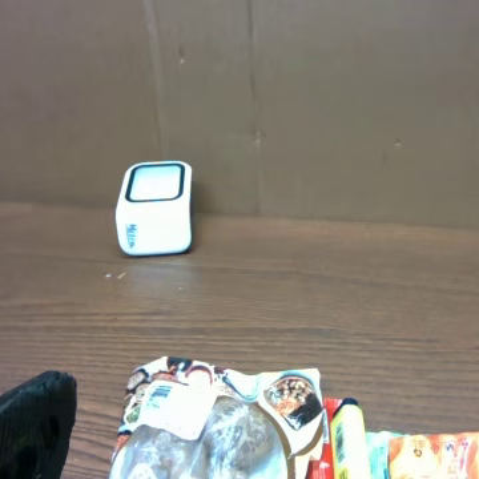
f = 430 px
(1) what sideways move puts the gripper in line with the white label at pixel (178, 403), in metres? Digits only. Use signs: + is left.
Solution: +0.070
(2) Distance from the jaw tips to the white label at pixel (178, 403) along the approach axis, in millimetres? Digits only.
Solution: 141
